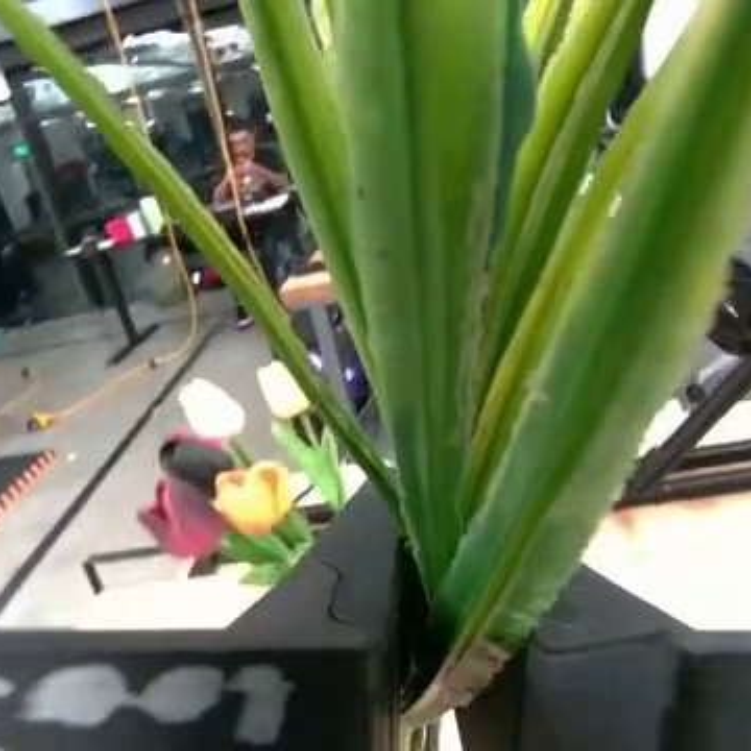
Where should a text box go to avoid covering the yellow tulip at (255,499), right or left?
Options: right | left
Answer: right
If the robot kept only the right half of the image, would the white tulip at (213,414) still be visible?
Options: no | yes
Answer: no
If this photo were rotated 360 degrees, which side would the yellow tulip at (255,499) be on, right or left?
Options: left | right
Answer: left
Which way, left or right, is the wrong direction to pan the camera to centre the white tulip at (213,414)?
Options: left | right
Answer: right
